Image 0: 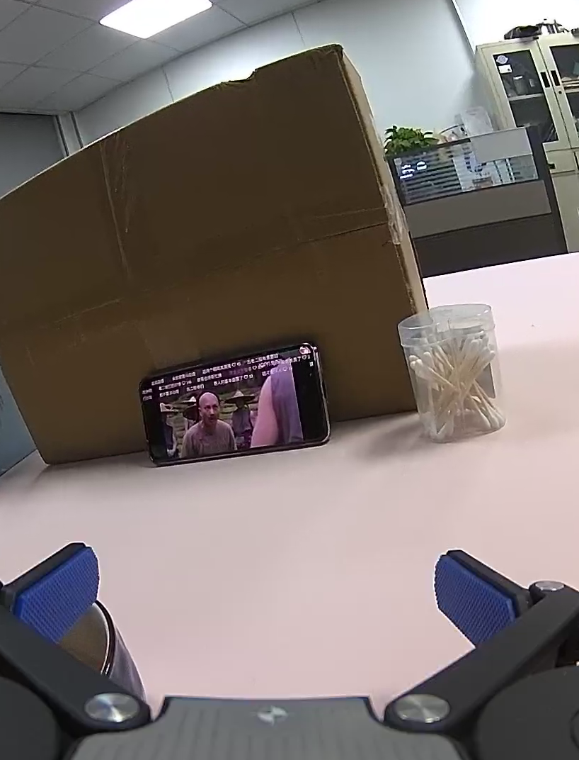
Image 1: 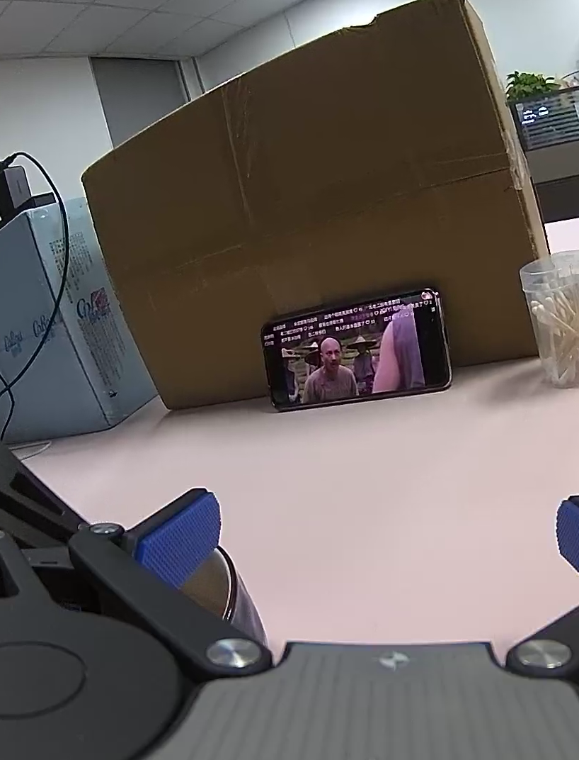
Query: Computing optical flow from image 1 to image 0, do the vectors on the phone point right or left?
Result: left
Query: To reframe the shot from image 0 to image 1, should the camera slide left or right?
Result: left
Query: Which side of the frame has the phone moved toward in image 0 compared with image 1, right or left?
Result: left
